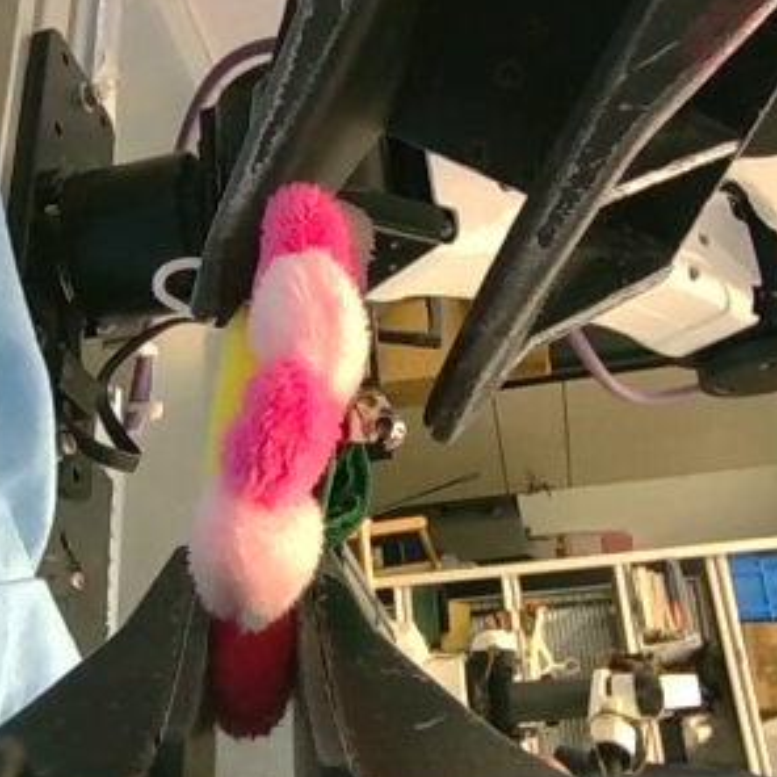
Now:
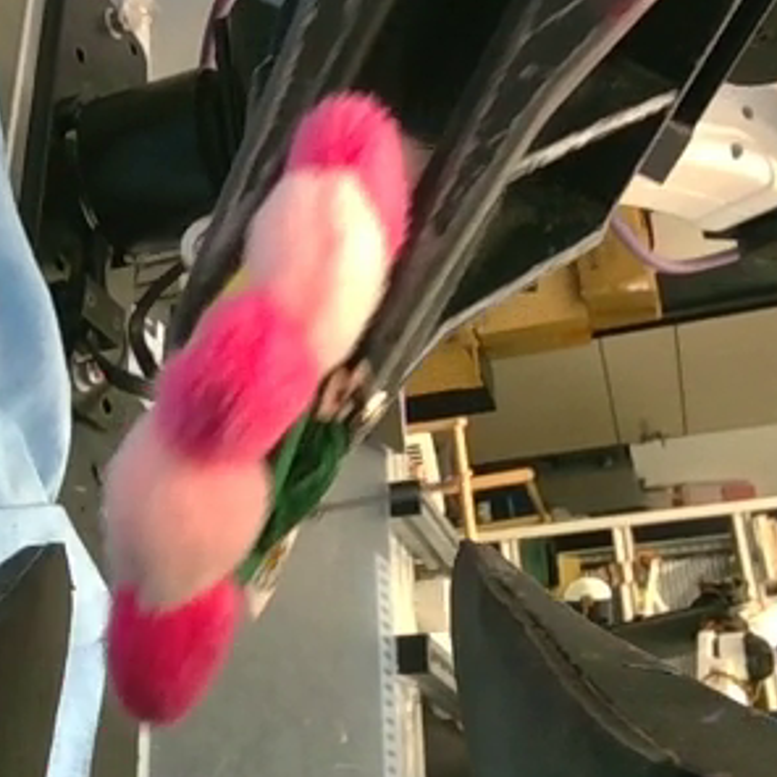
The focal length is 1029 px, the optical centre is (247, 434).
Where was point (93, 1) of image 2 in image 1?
[69, 75]
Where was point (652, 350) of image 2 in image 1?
[541, 404]
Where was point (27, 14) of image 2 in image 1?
[9, 88]
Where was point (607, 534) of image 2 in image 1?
[496, 582]
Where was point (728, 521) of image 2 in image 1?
[610, 571]
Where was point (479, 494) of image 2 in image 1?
[374, 540]
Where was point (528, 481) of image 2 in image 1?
[421, 528]
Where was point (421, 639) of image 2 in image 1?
hidden
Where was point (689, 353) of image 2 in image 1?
[574, 408]
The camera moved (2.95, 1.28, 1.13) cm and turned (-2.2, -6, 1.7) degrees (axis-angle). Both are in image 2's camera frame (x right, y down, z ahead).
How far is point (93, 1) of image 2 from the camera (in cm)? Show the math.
In image 1: (69, 75)
Lens distortion: small
Corrected for the turn = (69, 75) rotated by (2.2, 6, -1.7) degrees = (166, 39)
Disparity in x = 166 − 93 = 73 px
Pixels from centre = 166 − 247 = -81 px
Depth = (focal length × move right − pixels from centre × move ahead) / disparity = (1029 × 2.95 − (-81) × 1.13) / 73 = (3035.55 − (-91.53)) / 73 = 3127.08 / 73 = 42.8 cm
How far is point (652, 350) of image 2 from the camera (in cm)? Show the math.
In image 1: (541, 404)
Lens distortion: small
Corrected for the turn = (541, 404) rotated by (2.2, 6, -1.7) degrees = (661, 352)
Disparity in x = 661 − 652 = 9 px, too small to triangulate
Depth by eye ≈ 407.4 cm
